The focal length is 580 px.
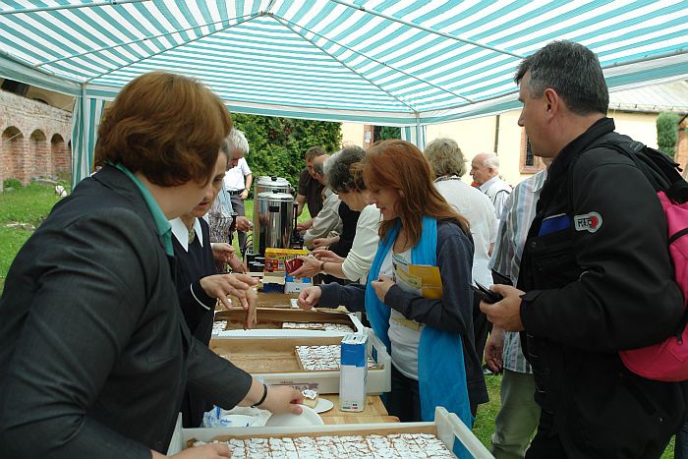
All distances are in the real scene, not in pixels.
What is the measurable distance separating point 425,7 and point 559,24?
0.85 meters

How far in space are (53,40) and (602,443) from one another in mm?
4514

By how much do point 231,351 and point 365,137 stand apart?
64.2 ft

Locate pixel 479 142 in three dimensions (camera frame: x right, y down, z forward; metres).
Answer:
(4.93, -3.19, 21.23)

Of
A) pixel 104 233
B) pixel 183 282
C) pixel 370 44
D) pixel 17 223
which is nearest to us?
pixel 104 233

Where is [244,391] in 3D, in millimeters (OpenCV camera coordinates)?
(-242, 394, 1412)

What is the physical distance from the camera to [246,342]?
249cm

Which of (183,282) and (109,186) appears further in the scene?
(183,282)

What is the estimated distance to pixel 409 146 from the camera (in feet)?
7.59

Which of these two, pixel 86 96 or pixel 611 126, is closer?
pixel 611 126

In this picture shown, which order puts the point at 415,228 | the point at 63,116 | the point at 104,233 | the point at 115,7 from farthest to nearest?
the point at 63,116, the point at 115,7, the point at 415,228, the point at 104,233

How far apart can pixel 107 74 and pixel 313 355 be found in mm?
4305

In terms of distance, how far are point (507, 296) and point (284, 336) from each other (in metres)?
1.17

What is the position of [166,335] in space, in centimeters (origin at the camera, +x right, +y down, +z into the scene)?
(-29, 17, 95)

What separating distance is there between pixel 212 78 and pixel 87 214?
5469mm

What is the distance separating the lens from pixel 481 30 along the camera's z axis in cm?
394

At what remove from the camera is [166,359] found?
0.95 metres

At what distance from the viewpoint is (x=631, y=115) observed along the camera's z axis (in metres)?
22.8

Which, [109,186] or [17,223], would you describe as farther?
[17,223]

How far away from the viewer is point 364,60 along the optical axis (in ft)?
17.4

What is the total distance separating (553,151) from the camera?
1.65m

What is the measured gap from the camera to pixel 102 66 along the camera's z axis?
5379mm

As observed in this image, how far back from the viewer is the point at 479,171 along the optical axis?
591 cm
